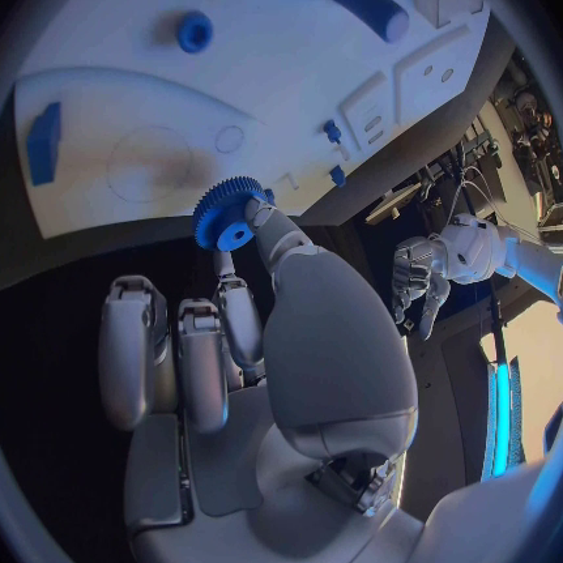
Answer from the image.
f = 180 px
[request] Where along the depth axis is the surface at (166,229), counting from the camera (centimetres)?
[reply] 16.8 cm
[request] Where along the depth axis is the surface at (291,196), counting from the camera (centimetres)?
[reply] 26.5 cm
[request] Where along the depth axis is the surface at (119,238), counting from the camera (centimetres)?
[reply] 12.6 cm
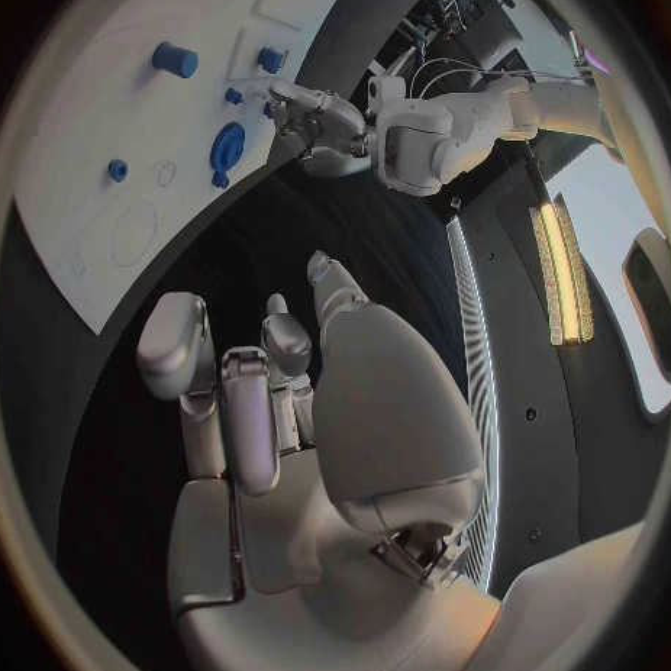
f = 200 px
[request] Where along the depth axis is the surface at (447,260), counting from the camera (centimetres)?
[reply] 189.9 cm
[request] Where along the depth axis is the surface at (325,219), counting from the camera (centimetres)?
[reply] 87.0 cm
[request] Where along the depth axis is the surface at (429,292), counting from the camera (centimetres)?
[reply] 130.1 cm
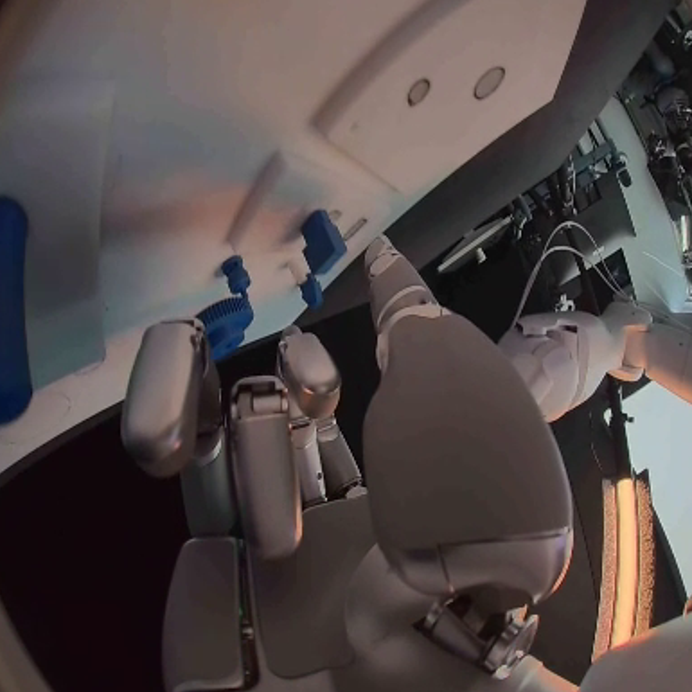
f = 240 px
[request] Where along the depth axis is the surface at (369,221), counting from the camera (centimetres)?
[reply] 18.6 cm
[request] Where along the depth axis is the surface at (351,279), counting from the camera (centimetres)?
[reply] 34.3 cm
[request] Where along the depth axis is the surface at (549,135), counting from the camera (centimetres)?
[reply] 20.5 cm
